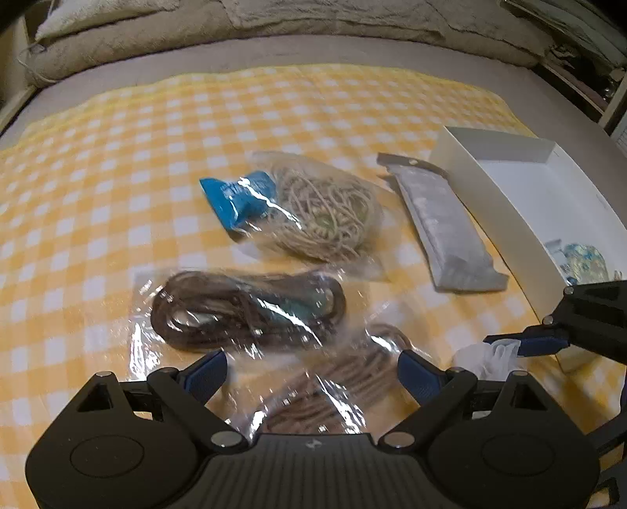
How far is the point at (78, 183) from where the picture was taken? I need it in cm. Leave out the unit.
21.3
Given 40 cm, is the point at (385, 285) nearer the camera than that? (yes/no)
Yes.
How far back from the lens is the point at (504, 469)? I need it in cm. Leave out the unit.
4.3
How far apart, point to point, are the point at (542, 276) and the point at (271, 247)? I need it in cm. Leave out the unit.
22.5
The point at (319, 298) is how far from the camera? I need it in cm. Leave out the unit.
18.1
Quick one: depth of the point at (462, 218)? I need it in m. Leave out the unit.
0.230
